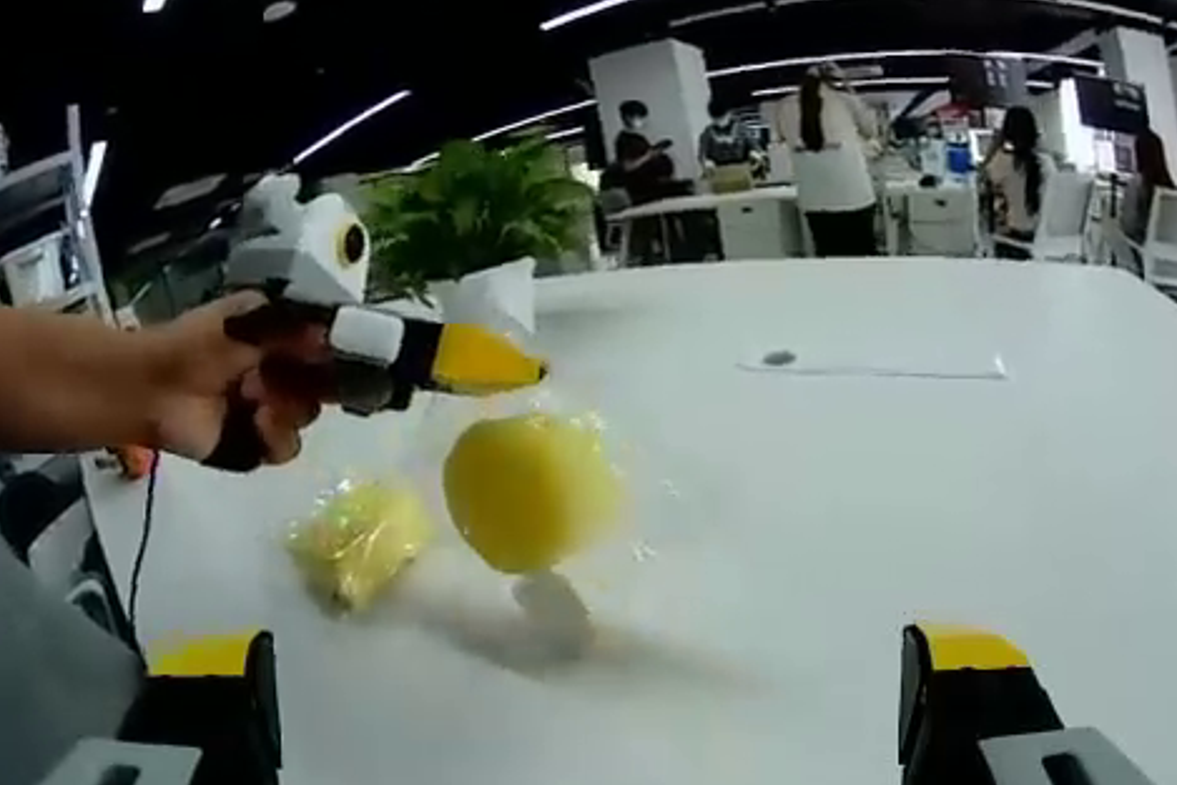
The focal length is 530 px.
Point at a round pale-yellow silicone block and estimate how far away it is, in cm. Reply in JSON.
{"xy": [530, 482], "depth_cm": 23.1}
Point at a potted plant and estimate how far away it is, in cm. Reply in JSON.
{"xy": [460, 226], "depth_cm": 66.3}
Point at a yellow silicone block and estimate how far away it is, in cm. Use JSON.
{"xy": [365, 537], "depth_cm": 32.3}
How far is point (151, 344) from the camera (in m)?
0.20
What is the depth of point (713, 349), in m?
0.62
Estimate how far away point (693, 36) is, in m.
5.01
